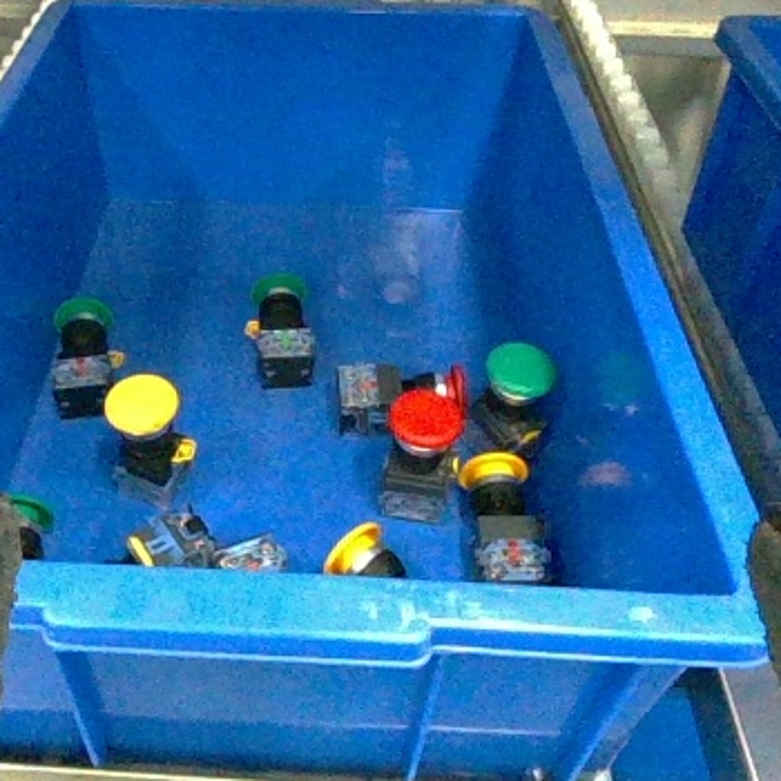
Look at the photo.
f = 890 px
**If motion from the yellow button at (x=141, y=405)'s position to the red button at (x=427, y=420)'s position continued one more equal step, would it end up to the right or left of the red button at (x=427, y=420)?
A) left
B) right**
B

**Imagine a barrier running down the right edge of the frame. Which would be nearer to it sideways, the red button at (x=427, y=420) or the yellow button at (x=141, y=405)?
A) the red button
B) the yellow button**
A

